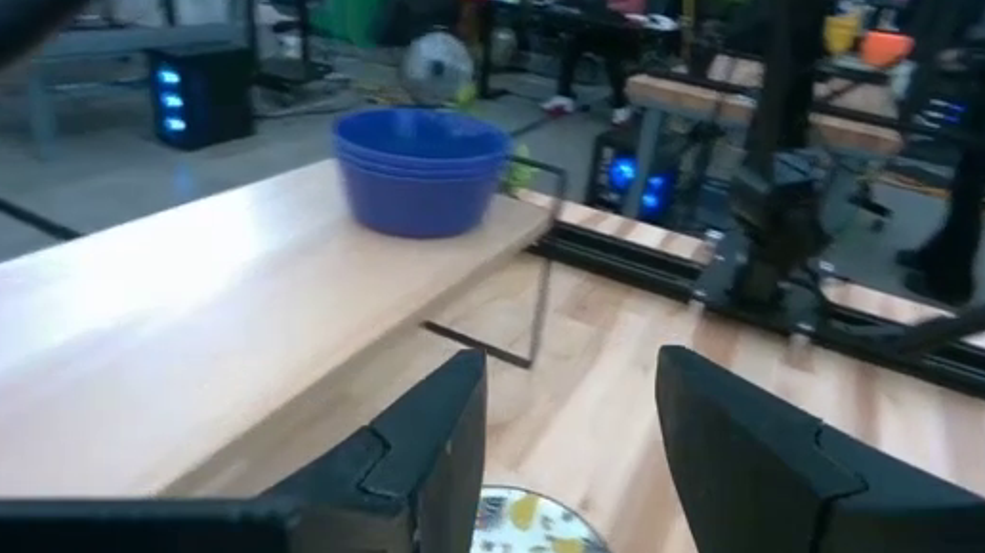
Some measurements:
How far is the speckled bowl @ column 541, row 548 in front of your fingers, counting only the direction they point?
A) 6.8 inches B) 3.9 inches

A

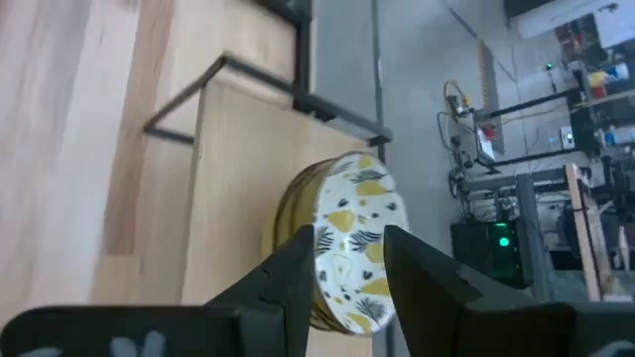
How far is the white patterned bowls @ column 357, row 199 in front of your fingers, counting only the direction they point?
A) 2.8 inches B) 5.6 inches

B

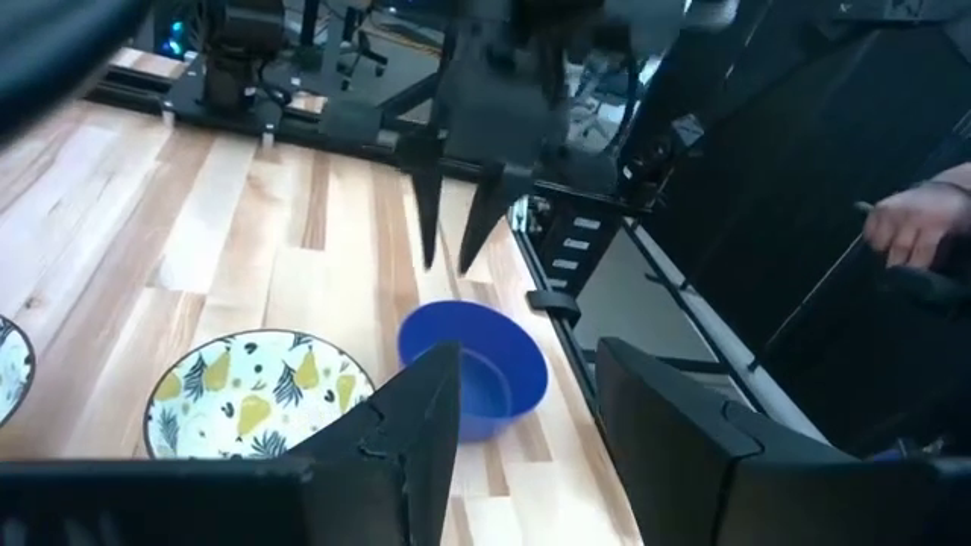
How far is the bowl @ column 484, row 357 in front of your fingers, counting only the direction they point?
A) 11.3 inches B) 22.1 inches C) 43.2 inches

A

